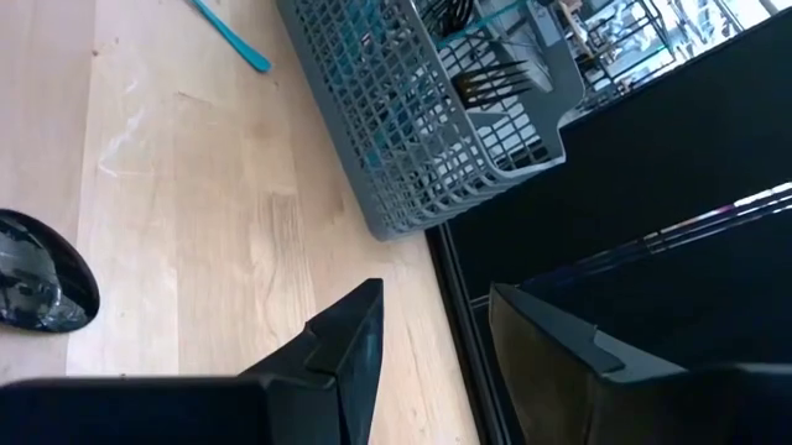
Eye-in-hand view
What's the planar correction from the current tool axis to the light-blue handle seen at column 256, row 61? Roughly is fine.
Left by 13 cm and up by 7 cm
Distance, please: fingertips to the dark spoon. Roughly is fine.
18 cm
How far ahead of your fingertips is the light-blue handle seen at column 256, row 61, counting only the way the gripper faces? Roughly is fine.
28 cm
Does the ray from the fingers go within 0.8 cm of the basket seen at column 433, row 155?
No
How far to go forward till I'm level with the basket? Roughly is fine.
23 cm
